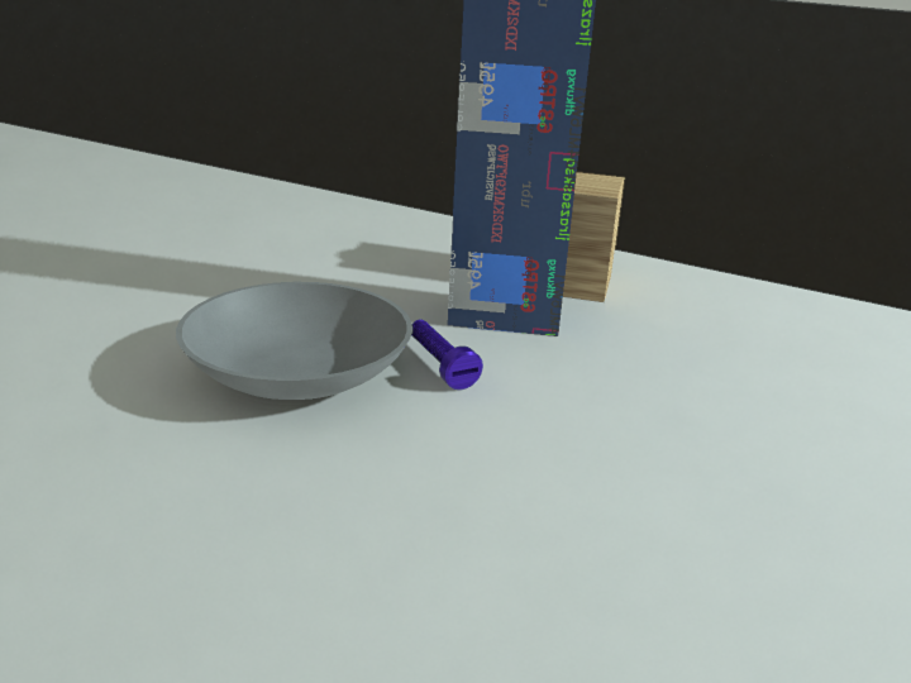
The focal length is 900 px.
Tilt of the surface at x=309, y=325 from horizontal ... 34°
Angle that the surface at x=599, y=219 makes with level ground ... 90°
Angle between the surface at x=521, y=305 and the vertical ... 0°
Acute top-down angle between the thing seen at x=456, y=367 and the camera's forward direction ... 29°
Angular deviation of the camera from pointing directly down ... 64°
